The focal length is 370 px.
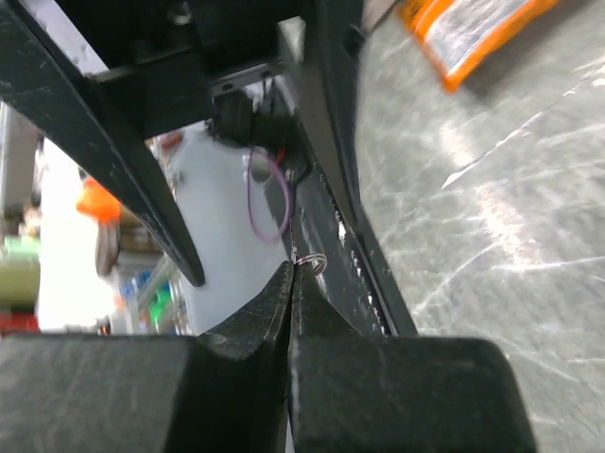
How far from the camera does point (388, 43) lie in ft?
1.530

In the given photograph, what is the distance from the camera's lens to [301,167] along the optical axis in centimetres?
56.6

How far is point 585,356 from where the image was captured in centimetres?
28.6

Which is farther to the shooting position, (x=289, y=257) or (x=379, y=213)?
(x=289, y=257)

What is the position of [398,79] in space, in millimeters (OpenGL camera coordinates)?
(108, 177, -451)

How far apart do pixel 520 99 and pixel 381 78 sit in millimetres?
181

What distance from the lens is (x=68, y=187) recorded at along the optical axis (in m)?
2.516

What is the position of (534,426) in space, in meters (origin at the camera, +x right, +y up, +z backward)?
(0.189, -0.169, -0.308)

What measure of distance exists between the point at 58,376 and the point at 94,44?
14.2cm

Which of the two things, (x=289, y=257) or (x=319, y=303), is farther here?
(x=289, y=257)

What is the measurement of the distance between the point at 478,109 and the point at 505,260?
0.152 metres

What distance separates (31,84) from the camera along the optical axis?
0.341 feet

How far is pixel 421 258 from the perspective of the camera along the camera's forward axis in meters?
0.405

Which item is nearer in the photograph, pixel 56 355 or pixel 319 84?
pixel 56 355

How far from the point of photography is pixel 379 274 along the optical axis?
1.466 feet

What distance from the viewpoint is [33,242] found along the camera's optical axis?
2276 mm

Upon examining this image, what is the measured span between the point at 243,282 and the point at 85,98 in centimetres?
57.7

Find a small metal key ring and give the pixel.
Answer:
(312, 263)
